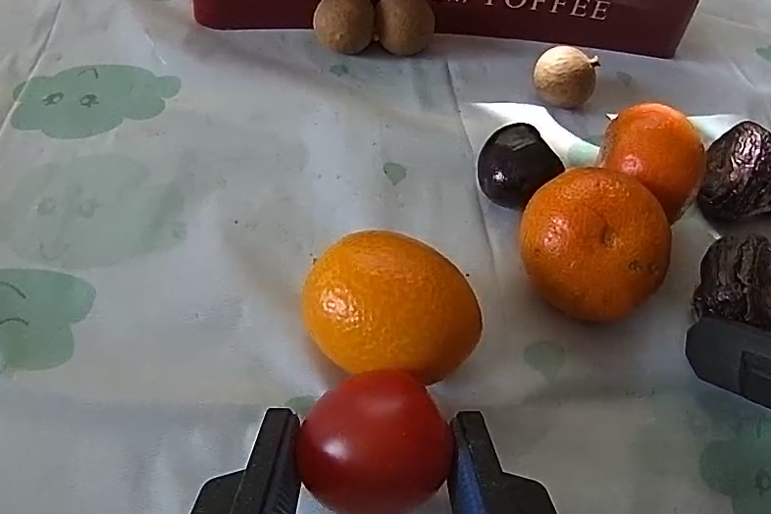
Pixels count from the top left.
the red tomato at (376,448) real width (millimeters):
29
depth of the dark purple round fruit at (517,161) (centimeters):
17.3
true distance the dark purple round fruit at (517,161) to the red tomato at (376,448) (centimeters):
10.2
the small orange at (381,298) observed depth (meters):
0.126
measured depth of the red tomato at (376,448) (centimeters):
10.6
